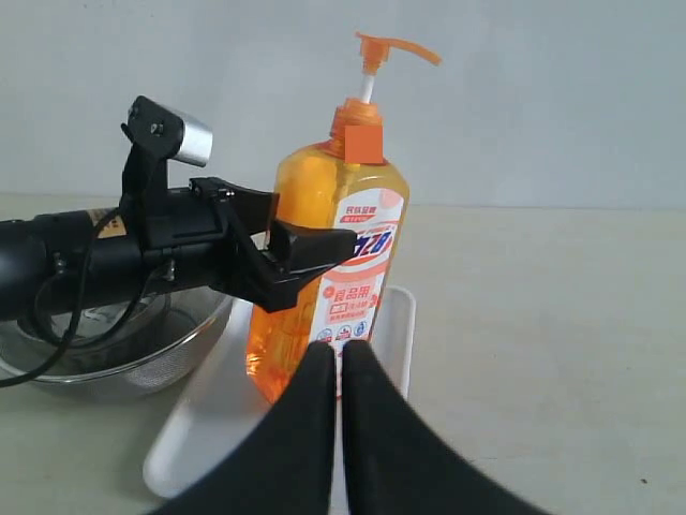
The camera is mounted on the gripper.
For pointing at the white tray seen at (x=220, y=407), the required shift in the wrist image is down.
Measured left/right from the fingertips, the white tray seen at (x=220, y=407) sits 10 centimeters to the left.
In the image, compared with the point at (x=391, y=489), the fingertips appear higher.
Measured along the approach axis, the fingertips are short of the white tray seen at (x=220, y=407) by 29 centimeters.
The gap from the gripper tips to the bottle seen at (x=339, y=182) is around 22 centimeters.
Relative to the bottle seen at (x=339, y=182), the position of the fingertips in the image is lower.
